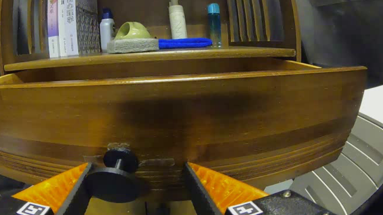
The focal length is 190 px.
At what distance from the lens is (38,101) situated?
0.11 meters

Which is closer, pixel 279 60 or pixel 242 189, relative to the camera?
pixel 242 189

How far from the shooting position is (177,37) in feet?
1.63

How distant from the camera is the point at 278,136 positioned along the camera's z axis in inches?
6.43

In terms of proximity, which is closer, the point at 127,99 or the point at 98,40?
the point at 127,99

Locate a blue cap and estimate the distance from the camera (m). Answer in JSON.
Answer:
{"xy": [108, 13], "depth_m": 0.413}

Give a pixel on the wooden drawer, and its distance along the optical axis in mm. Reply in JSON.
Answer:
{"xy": [153, 112], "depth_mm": 132}

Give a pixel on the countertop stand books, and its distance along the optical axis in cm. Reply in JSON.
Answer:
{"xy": [76, 16], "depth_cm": 34.5}

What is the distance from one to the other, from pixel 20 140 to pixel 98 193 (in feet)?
0.32

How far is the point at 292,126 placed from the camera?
162mm

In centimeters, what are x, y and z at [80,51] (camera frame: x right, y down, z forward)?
(-26.3, -15.5, 38.9)

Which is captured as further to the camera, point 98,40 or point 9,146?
point 98,40

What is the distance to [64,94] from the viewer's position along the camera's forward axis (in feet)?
0.38

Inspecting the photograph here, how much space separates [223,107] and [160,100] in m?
0.05

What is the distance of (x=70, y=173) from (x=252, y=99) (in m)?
0.15

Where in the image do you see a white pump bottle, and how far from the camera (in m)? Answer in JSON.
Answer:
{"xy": [176, 16], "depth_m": 0.475}

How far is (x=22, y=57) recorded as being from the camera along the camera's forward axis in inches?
10.76

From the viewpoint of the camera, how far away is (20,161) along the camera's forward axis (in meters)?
0.13

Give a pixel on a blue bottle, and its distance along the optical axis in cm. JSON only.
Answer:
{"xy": [214, 23], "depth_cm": 49.7}

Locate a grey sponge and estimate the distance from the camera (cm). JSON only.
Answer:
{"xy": [133, 44], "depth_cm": 26.2}

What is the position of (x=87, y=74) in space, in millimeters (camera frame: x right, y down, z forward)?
(-173, -62, 285)

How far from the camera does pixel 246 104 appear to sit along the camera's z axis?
14.2 centimetres

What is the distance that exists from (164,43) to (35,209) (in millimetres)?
437
